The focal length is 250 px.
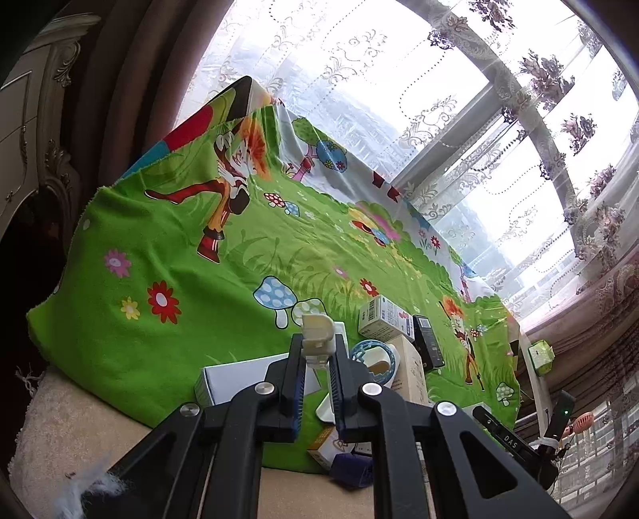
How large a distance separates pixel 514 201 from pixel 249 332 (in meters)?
0.807

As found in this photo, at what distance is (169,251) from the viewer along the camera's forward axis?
18.4 cm

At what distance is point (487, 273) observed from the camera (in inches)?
29.16

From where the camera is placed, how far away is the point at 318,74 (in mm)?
445

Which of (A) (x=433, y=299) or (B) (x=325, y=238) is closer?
(B) (x=325, y=238)

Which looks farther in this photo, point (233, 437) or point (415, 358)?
point (415, 358)

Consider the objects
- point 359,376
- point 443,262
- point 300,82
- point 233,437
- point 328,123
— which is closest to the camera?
point 233,437

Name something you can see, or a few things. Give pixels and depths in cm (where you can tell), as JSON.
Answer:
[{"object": "blue ring", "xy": [370, 351]}, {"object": "flat white box", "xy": [240, 379], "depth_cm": 14.2}]

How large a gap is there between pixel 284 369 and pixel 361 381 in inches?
1.16

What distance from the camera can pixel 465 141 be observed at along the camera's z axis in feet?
1.640

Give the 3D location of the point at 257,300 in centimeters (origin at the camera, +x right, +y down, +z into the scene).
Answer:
(-5.5, 2.3, 23.1)

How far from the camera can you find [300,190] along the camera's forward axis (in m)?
0.440

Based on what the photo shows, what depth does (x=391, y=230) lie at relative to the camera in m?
0.596

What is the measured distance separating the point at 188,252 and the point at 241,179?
154 millimetres

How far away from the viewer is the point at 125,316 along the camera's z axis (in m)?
0.136

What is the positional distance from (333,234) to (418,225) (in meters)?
0.379

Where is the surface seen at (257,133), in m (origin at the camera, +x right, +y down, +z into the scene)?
(-0.095, -0.236, 0.350)

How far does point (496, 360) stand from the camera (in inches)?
19.87
